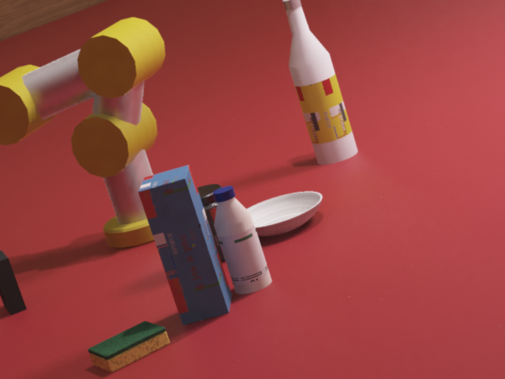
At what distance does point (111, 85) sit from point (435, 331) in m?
0.886

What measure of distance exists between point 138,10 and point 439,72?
8.623ft

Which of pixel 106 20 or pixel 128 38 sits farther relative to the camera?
pixel 106 20

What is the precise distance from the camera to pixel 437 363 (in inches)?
70.25

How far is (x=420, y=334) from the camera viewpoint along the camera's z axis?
6.180ft

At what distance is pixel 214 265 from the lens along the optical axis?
215.9cm

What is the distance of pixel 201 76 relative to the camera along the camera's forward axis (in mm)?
4011

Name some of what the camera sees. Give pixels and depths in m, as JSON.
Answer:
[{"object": "bottle", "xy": [240, 243], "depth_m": 2.207}]

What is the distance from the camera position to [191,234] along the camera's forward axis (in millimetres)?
2141

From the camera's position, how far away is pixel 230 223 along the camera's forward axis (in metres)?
2.200

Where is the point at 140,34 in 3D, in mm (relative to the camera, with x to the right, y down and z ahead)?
(-186, -258, 2580)

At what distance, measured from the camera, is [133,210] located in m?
2.651

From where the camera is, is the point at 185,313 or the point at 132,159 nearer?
the point at 185,313

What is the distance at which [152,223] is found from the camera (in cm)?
213.9

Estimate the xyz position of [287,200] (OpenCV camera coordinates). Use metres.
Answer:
(0.058, 0.019, 2.548)

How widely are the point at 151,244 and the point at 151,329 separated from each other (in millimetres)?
516

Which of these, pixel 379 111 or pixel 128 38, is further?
pixel 379 111

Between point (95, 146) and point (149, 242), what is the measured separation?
0.187 m
